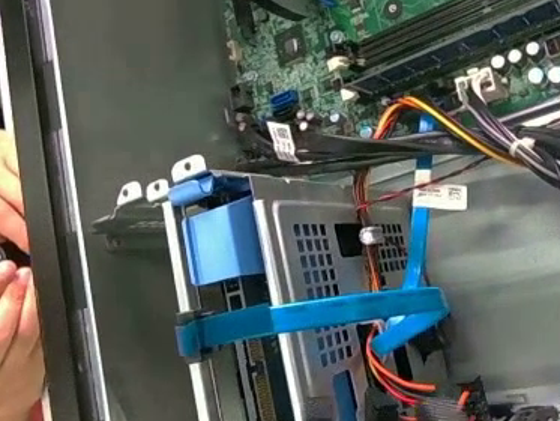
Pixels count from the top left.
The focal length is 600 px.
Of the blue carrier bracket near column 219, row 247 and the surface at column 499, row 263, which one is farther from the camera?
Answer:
The surface at column 499, row 263
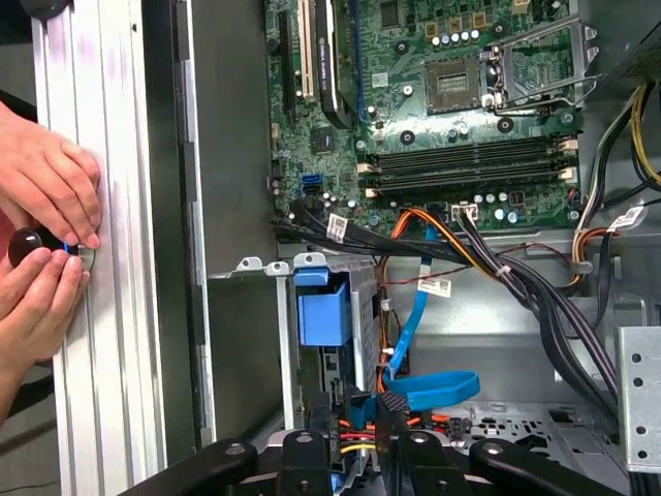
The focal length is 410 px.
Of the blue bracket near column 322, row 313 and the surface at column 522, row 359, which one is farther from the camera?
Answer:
The surface at column 522, row 359
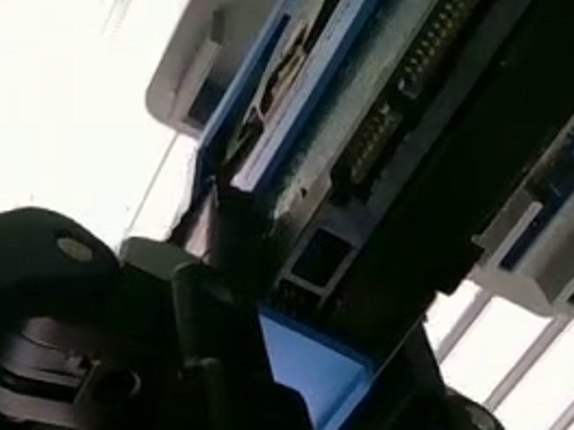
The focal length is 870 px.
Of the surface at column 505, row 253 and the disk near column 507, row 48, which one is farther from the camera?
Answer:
The surface at column 505, row 253
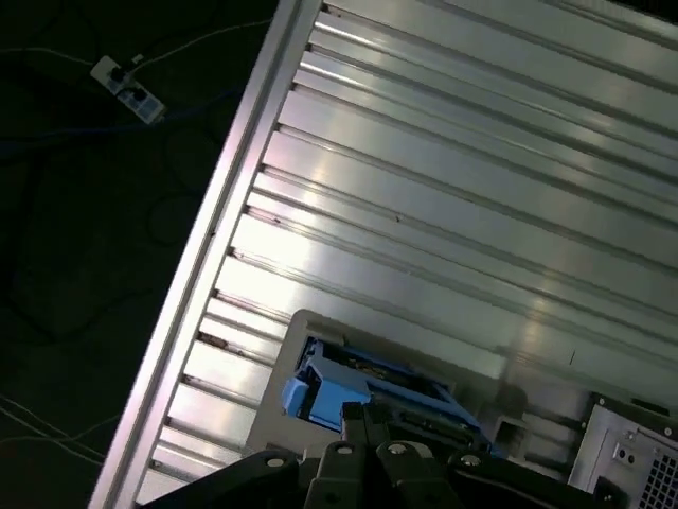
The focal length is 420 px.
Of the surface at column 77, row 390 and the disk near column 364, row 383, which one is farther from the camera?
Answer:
The surface at column 77, row 390
